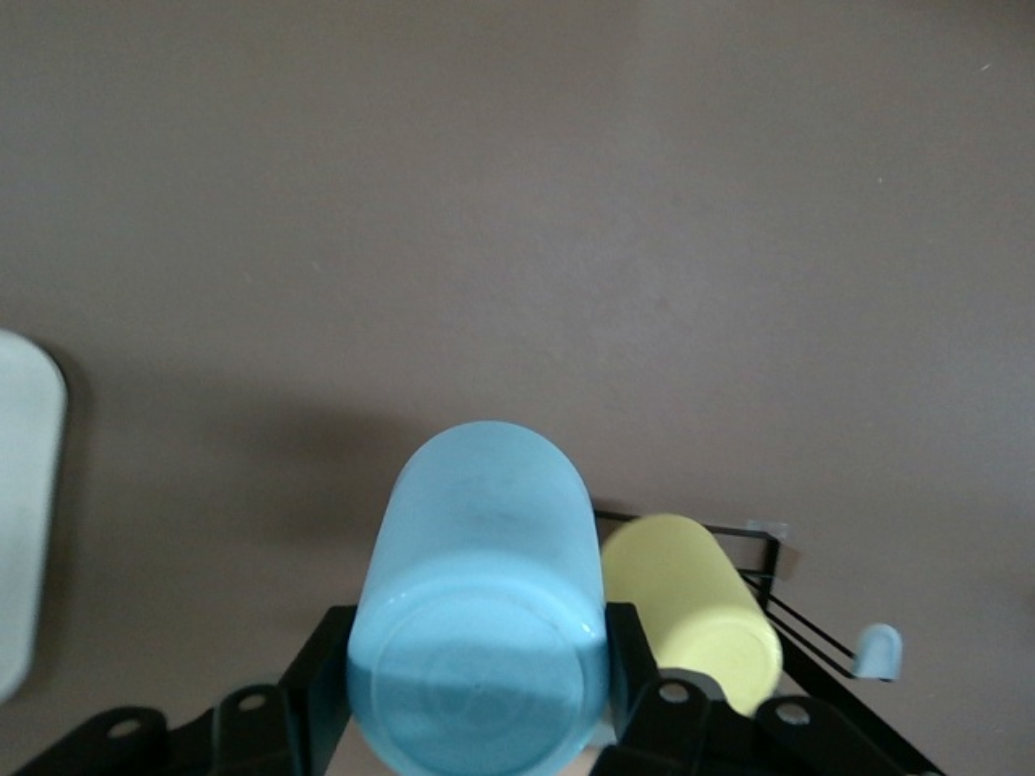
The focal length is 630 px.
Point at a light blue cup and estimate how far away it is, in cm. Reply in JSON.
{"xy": [479, 639], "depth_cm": 12.5}
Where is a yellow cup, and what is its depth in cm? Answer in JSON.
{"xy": [705, 626], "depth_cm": 26.2}
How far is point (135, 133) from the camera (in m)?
0.36
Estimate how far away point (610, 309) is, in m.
0.41
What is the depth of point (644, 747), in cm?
9.4
